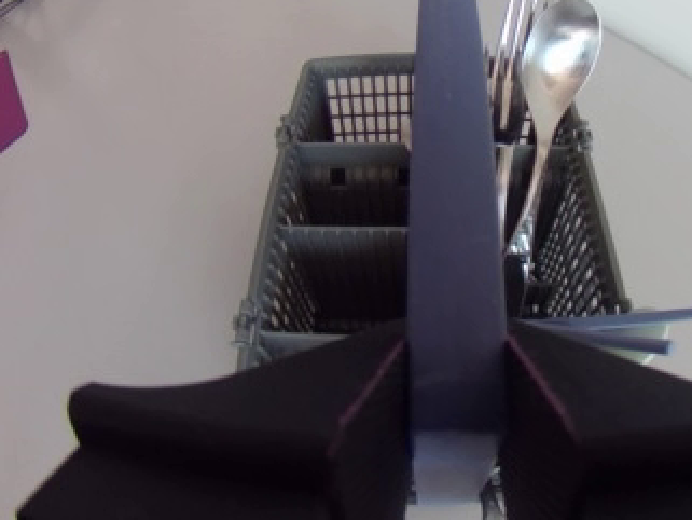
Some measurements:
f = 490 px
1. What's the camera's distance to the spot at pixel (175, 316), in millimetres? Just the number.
325
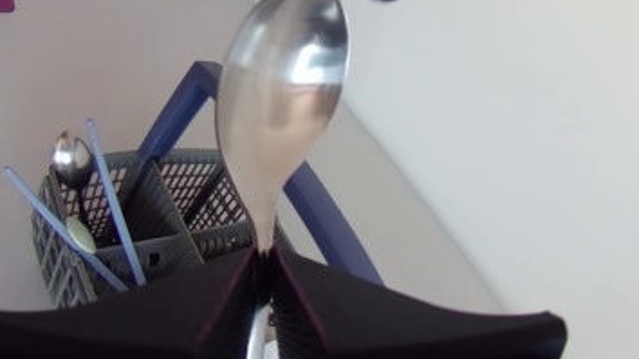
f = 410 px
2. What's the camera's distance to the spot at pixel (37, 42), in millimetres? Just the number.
402
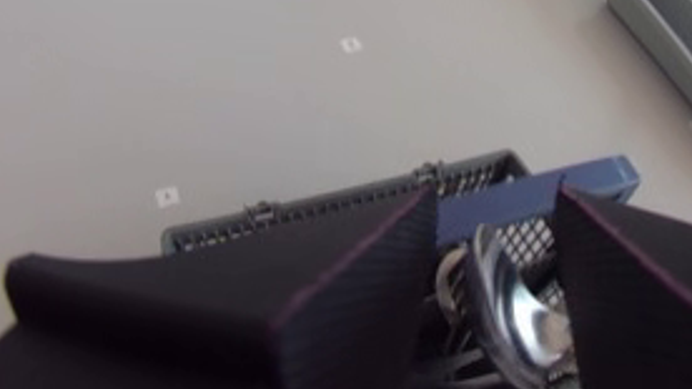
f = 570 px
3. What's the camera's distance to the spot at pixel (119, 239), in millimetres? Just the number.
418
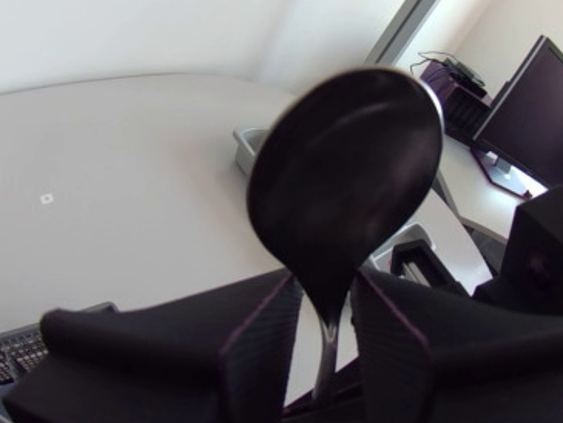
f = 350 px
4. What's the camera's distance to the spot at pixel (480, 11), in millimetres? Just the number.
1535
